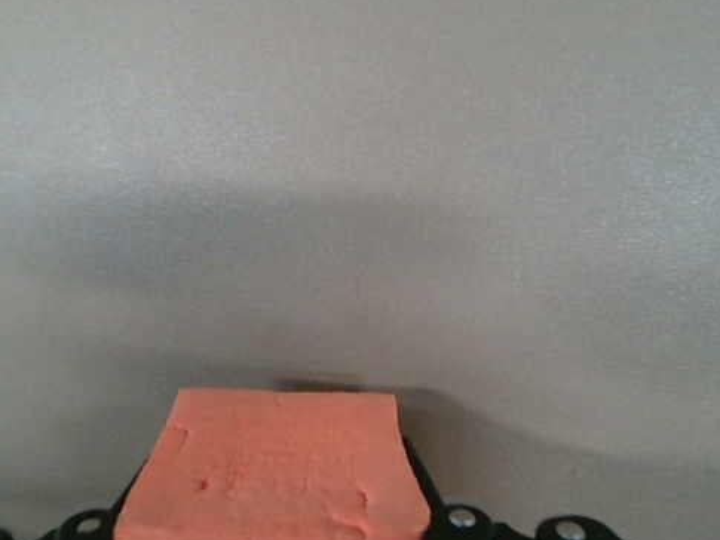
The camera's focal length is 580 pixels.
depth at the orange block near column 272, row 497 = 11.9 cm.
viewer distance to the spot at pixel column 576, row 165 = 16.7 cm.
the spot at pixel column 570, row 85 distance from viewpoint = 16.5 cm.
